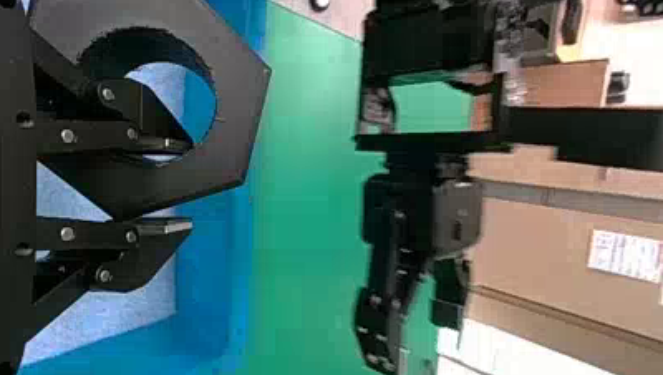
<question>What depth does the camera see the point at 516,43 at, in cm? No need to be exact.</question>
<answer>22</answer>
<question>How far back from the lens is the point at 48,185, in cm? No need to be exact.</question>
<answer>28</answer>
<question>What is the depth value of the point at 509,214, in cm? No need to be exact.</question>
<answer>218</answer>
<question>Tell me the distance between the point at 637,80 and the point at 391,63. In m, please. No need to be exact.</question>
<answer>2.51</answer>
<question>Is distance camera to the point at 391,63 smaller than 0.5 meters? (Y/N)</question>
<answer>Y</answer>
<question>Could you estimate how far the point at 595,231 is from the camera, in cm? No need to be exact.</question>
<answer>190</answer>
